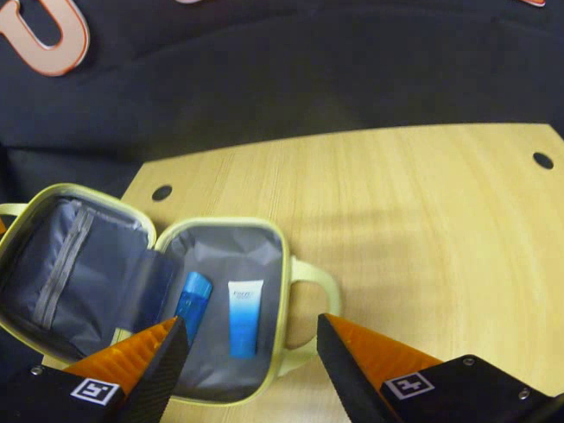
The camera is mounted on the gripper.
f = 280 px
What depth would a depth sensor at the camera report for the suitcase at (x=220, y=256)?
Around 44.1 centimeters
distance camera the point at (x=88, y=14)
Around 26.8 centimeters
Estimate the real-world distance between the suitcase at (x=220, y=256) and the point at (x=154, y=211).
Around 25.0 centimeters
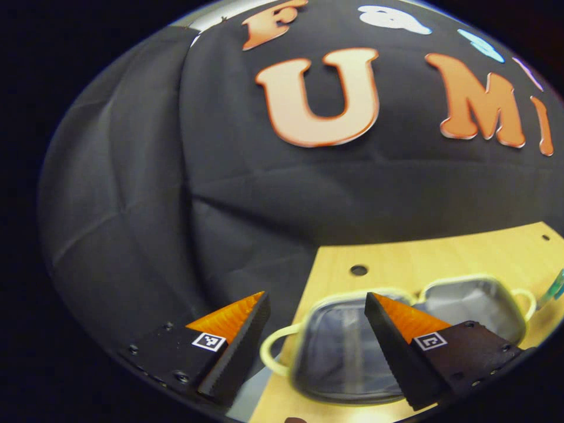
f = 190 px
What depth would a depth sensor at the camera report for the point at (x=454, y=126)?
Around 28.6 centimeters
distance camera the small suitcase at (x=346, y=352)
Around 23.3 centimeters
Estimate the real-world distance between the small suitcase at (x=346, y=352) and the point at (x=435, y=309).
Around 22.4 centimeters
